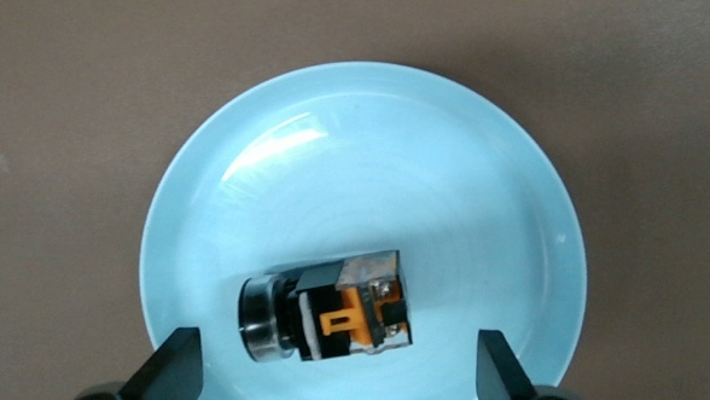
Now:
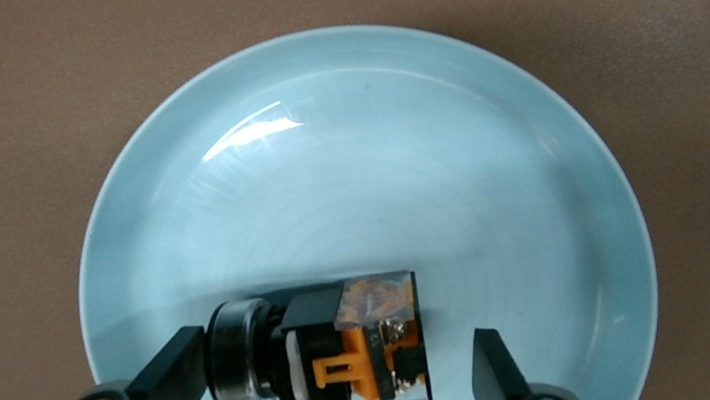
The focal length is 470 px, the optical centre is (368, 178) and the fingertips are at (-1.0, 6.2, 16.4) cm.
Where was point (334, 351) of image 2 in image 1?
[336, 307]
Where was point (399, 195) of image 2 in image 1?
[385, 189]
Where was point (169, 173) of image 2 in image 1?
[205, 180]
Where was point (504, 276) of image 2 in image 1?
[471, 252]
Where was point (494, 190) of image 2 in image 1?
[460, 185]
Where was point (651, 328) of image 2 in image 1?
[583, 292]
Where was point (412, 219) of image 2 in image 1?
[396, 208]
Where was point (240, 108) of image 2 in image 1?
[259, 127]
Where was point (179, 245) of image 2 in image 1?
[214, 236]
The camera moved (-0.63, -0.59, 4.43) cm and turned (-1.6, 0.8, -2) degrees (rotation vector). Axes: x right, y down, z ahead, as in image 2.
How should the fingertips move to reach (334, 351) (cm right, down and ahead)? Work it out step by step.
In image 1: (336, 307)
Lens distortion: small
Corrected for the turn = (336, 307) rotated by (1.6, -0.8, 2) degrees = (325, 292)
Shift in y = 292 − 351 = -59 px
Pixels from centre = 292 − 178 = 114 px
Depth = (focal length × move down − pixels from centre × move ahead) ÷ shift = (470 × (-0.59) − 114 × 4.43) ÷ (-59) = (-277.3 − 505.02) ÷ (-59) = -782.32 ÷ (-59) = 13.3 cm
Right of the camera = (x − centre x) × depth ÷ focal length = (334 − 368) × 13.3 ÷ 470 = -1.0 cm
Down from the camera = (y − centre y) × depth ÷ focal length = (351 − 178) × 13.3 ÷ 470 = 4.9 cm
From the fingertips = (right, down, depth) − fingertips = (-1.0, 4.9, 13.3) − (-1.0, 6.2, 16.4) = (0.0, -1.3, -3.1) cm
Between the fingers? maybe
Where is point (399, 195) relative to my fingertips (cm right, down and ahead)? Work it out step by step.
In image 1: (385, 189)
Lens distortion: small
Corrected for the turn = (385, 189) rotated by (1.6, -0.8, 2) degrees = (378, 176)
Shift in x = 378 − 399 = -21 px
Pixels from centre = 378 − 368 = 10 px
Depth = (focal length × move right − pixels from centre × move ahead) ÷ shift = (470 × (-0.63) − 10 × 4.43) ÷ (-21) = (-296.1 − 44.3) ÷ (-21) = -340.4 ÷ (-21) = 16.2 cm
Right of the camera = (x − centre x) × depth ÷ focal length = (399 − 368) × 16.2 ÷ 470 = 1.1 cm
Down from the camera = (y − centre y) × depth ÷ focal length = (195 − 178) × 16.2 ÷ 470 = 0.6 cm
From the fingertips = (right, down, depth) − fingertips = (1.1, 0.6, 16.2) − (-1.0, 6.2, 16.4) = (2.1, -5.6, -0.2) cm
Between the fingers? no
